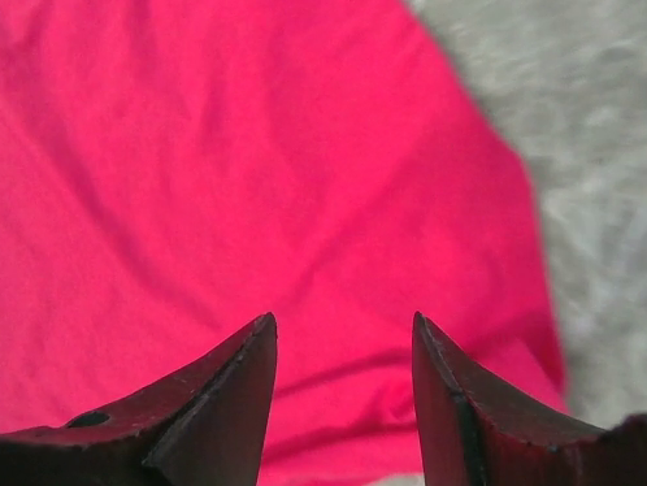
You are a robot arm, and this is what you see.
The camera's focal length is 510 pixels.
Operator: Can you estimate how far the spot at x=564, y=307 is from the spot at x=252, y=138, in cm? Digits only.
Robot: 18.3
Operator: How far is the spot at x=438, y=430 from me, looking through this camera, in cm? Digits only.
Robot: 9.2
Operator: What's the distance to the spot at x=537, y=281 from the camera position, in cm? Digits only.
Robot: 24.8
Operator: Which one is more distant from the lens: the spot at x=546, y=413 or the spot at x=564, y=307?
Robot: spot at x=564, y=307
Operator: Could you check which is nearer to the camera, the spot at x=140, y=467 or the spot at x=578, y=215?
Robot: spot at x=140, y=467
